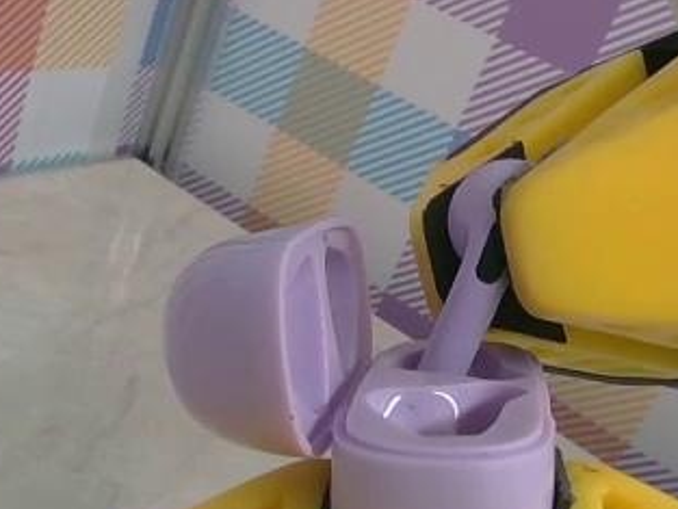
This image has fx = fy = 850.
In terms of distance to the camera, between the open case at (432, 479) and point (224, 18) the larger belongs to point (224, 18).
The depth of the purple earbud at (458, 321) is 93 mm.
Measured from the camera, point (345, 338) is 94 mm away.
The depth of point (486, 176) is 104 mm.
